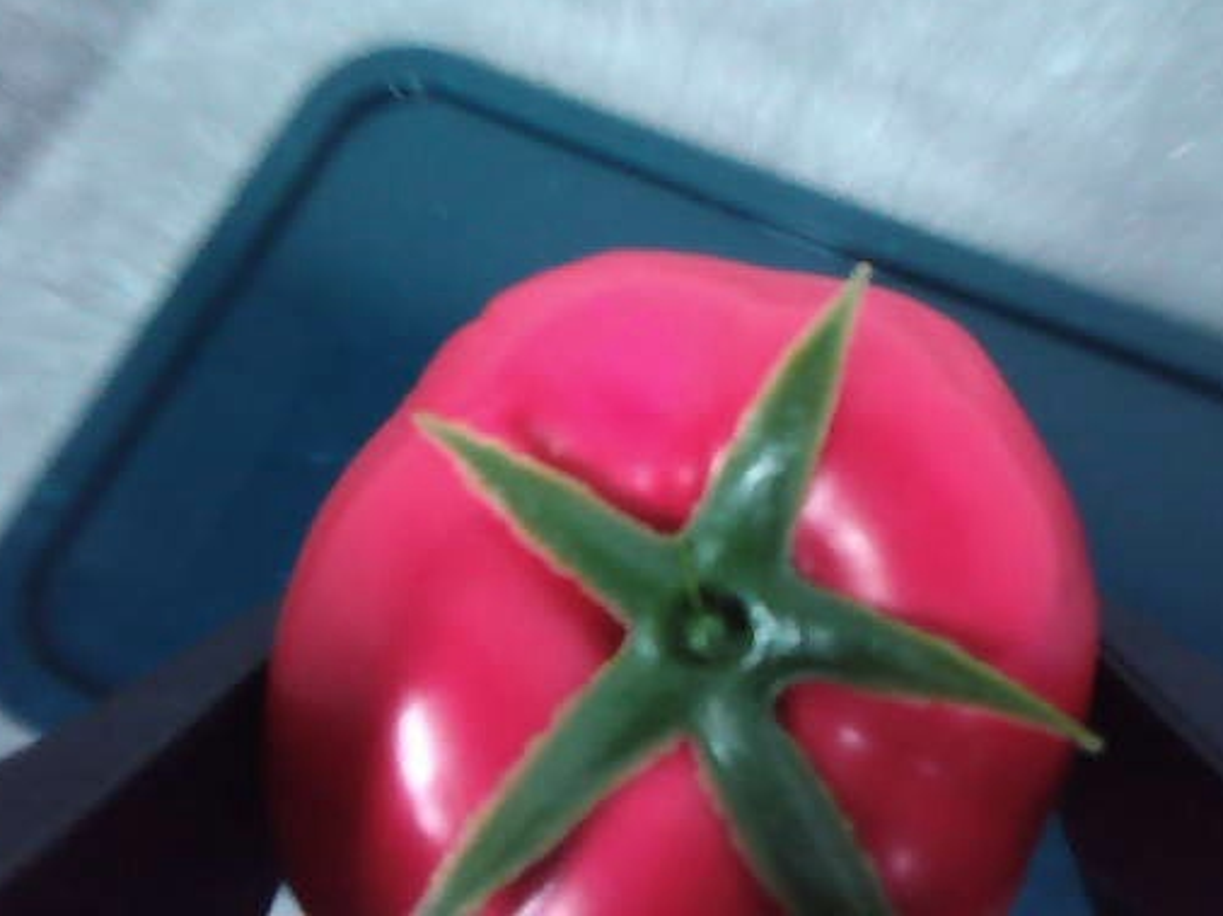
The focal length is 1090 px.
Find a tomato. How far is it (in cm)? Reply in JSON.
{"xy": [559, 697], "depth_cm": 8.4}
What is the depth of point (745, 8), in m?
0.256
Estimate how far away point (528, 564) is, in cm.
8.8
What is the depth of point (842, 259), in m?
0.226
